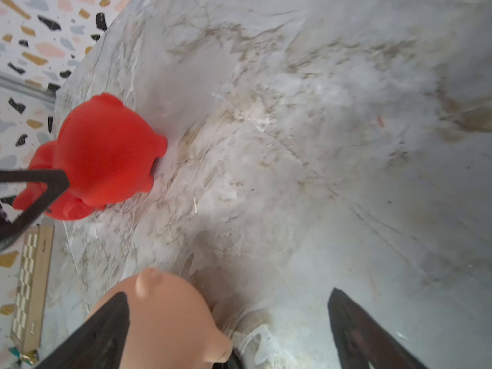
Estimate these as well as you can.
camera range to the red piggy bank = 23cm
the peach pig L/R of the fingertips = Left
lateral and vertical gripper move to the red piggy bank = Left by 13cm; up by 1cm
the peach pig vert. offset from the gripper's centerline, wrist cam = Down by 6cm
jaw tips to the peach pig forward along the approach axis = 3cm
